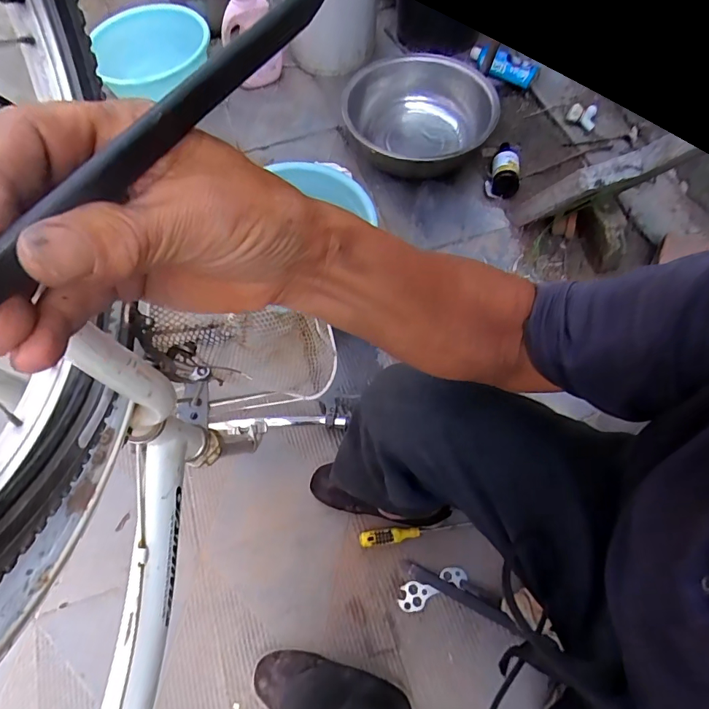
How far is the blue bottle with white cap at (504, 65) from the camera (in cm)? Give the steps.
Opposite edges: (470, 51), (534, 79)
True size across the line of sight ~ 18.3 cm
Apparent size = sqrt((534 - 470)**2 + (79 - 51)**2) = 70 px
Focal length ~ 440 px
Depth = focal length * true size / apparent size = 440 * 18.3 / 70 = 115.0 cm
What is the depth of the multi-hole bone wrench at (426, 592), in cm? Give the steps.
Opposite edges: (398, 605), (462, 568)
True size across the line of sight ~ 13.2 cm
Apparent size = sqrt((462 - 398)**2 + (605 - 568)**2) = 74 px
Depth = focal length * true size / apparent size = 440 * 13.2 / 74 = 78.5 cm
